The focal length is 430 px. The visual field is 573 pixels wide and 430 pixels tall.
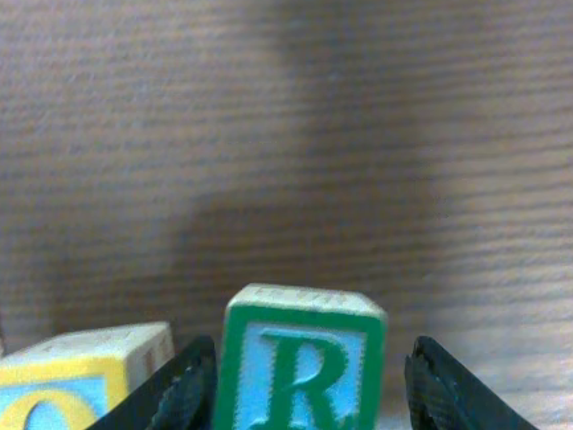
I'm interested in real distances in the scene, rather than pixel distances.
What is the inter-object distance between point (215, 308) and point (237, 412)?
1.35 inches

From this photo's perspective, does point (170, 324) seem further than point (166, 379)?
Yes

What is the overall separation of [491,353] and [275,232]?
0.209 ft

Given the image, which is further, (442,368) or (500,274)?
(500,274)

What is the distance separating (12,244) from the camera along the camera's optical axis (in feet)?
0.366

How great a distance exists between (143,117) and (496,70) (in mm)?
95

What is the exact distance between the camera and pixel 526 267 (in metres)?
0.109

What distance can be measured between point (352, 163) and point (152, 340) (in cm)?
6.4

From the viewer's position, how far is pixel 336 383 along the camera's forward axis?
7.9 cm

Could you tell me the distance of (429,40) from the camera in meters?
0.113

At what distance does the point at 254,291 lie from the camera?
0.103 meters

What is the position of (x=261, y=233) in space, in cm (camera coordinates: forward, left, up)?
(11.1, 0.6, -0.5)

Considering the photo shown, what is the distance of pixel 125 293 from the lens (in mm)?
110

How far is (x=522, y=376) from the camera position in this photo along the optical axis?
10.7 centimetres

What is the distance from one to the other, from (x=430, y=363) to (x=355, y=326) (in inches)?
0.63

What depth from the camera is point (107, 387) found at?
8.0 cm

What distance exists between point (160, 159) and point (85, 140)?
0.020 meters

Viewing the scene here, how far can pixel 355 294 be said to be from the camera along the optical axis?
109mm

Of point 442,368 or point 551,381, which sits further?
point 551,381

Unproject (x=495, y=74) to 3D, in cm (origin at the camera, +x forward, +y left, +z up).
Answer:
(11.3, -5.7, 3.8)

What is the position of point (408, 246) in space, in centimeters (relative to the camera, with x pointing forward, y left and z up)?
(11.0, -3.2, -0.8)
